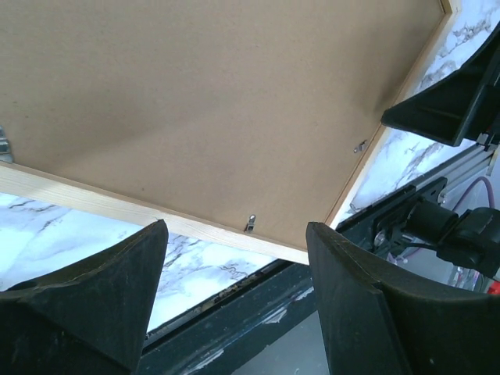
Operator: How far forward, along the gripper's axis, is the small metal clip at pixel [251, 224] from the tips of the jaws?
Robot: 3.5 in
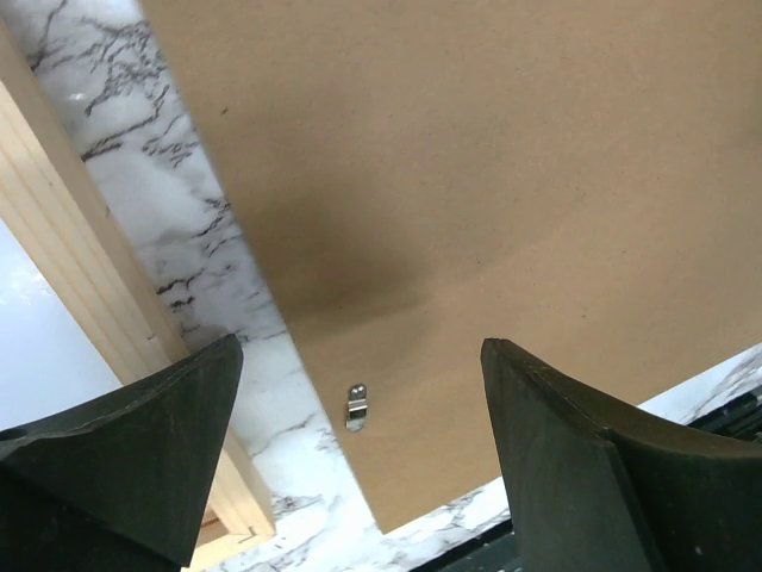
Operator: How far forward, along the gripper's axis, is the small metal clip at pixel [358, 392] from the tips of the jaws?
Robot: 0.3 in
